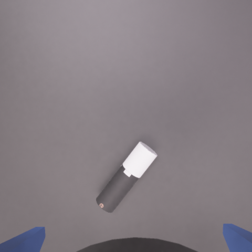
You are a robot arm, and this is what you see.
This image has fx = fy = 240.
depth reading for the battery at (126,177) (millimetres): 216
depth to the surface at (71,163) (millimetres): 237
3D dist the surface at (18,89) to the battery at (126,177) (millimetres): 129
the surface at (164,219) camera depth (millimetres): 244
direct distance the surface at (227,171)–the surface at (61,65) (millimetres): 192
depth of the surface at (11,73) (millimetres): 225
